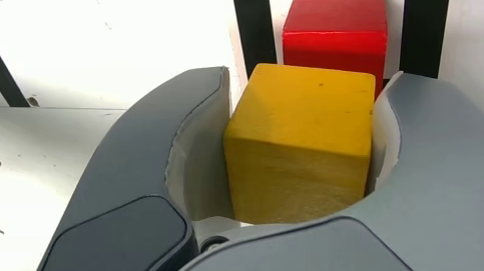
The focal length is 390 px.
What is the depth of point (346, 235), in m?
0.060
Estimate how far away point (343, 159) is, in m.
0.100
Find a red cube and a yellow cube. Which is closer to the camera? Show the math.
Red cube: at (336, 32), depth ≈ 15.0 cm
Yellow cube: at (298, 132), depth ≈ 10.6 cm
Comparison: 10.6 < 15.0
Answer: yellow cube
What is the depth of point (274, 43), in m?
0.204
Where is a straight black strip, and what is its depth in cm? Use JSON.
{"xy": [8, 92], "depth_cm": 28.3}
